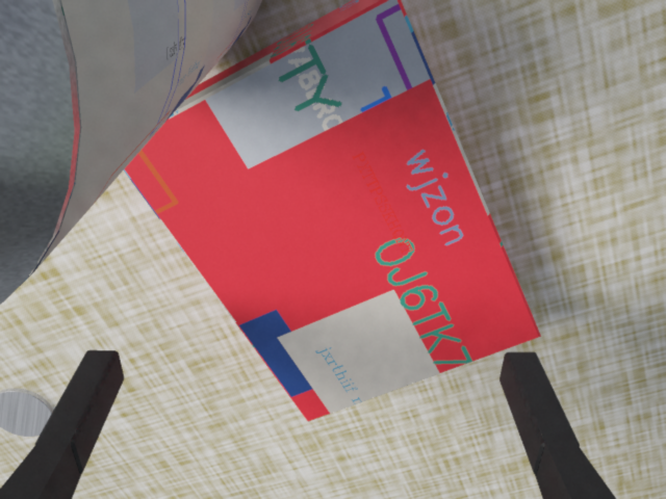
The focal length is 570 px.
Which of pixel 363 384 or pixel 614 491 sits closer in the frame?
pixel 363 384

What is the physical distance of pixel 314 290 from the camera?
167 millimetres

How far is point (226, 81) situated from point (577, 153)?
10.8cm

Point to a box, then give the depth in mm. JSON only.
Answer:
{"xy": [337, 212], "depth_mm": 155}

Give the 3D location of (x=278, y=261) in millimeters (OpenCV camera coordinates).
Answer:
(-15, 3, 163)

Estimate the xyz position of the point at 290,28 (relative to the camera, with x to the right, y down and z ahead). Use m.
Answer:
(-0.012, -0.062, 0.160)

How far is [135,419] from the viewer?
23.4 cm

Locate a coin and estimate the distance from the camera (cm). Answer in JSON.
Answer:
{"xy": [23, 412], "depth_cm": 23.0}

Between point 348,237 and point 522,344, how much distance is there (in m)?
0.095

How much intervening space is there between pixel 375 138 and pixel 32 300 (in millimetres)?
141

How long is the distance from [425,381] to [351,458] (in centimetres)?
5.2

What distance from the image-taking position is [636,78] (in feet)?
0.544

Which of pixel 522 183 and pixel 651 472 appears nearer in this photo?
pixel 522 183

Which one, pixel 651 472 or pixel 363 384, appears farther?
pixel 651 472

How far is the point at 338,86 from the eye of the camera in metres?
0.138

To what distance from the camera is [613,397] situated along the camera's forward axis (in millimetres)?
227

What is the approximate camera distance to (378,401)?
22.9 centimetres

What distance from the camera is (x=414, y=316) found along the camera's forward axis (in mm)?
172

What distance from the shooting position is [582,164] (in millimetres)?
179
